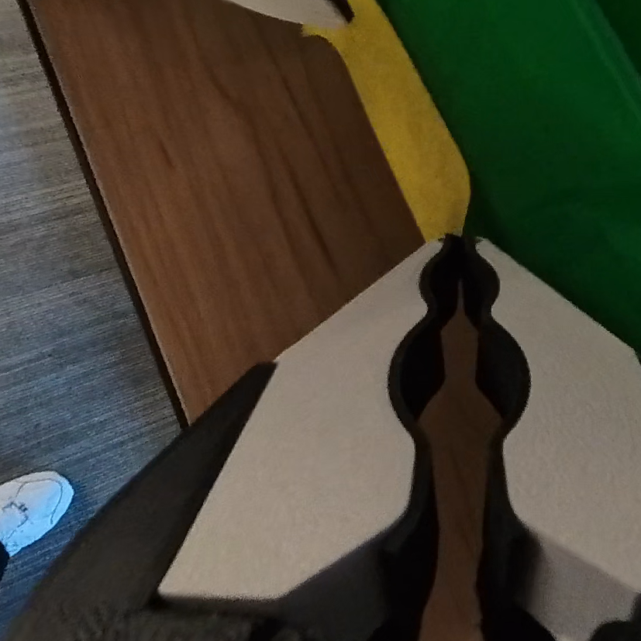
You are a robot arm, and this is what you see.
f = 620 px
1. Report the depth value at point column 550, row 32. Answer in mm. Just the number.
101
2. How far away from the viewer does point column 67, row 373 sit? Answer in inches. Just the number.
52.5
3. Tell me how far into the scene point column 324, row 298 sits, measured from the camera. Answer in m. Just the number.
0.173
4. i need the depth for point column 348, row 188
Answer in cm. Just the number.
18.1
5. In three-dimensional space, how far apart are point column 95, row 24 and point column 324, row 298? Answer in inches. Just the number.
3.8
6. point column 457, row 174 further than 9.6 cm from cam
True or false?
true
